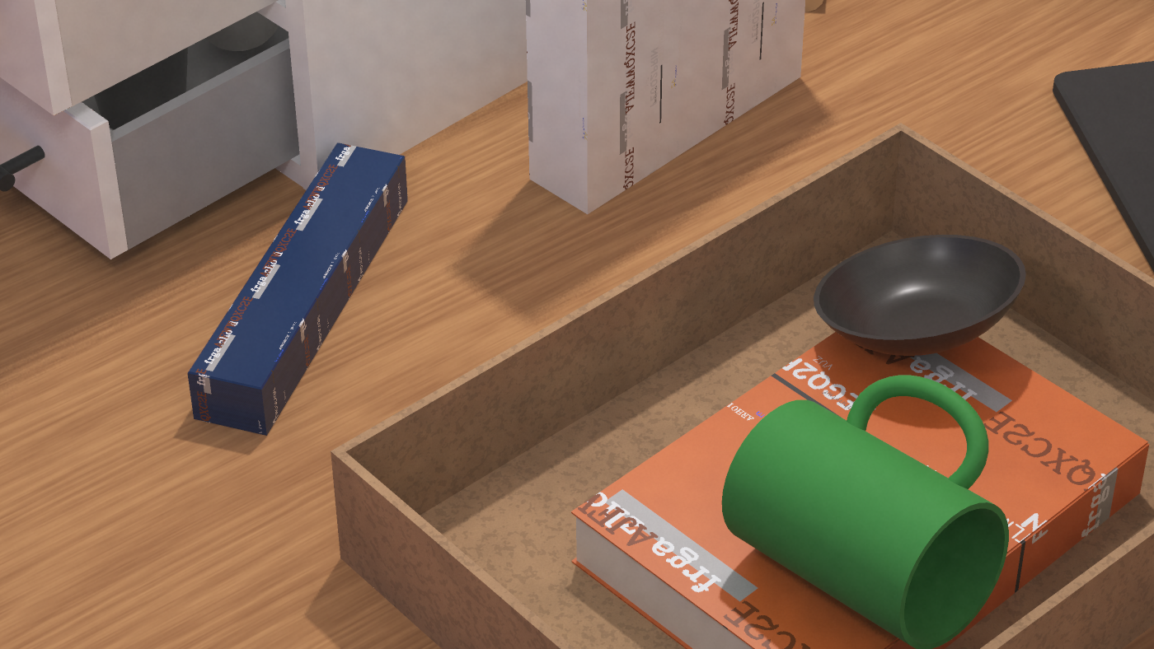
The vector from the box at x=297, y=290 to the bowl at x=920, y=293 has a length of 0.3 meters.
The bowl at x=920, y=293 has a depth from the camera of 1.4 meters.
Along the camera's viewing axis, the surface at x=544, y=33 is 1.5 meters out.
